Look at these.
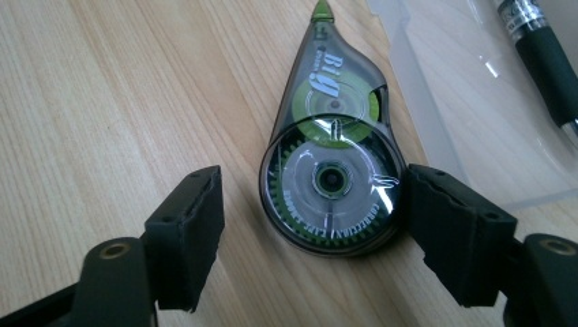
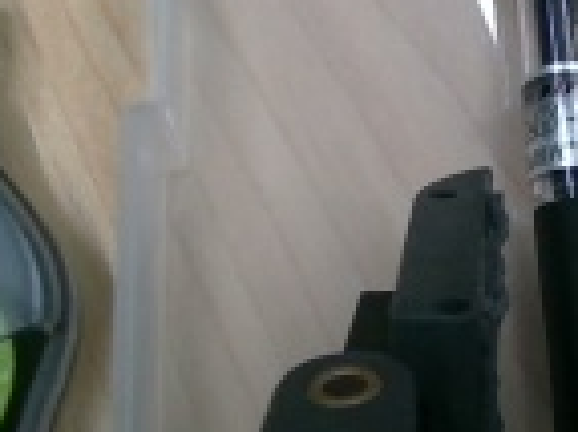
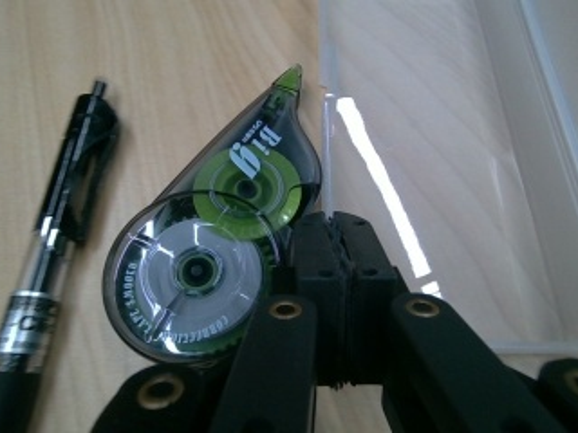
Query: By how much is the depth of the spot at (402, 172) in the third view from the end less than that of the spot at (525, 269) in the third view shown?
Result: 0.032 m
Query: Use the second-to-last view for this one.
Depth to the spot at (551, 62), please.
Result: About 0.119 m
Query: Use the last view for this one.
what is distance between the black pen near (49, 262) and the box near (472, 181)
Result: About 0.133 m
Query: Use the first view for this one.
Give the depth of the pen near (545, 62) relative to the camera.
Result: About 0.112 m
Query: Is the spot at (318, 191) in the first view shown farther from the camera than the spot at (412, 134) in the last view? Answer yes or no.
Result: No
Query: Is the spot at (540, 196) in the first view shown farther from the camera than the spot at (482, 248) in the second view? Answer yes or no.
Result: Yes
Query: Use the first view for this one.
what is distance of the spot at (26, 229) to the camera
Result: About 0.110 m
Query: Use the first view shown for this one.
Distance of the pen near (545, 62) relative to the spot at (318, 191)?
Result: About 0.101 m
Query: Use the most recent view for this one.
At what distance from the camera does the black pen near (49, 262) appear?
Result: About 0.112 m
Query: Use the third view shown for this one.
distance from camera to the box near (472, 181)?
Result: About 0.130 m
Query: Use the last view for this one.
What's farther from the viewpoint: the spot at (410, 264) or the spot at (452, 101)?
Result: The spot at (452, 101)
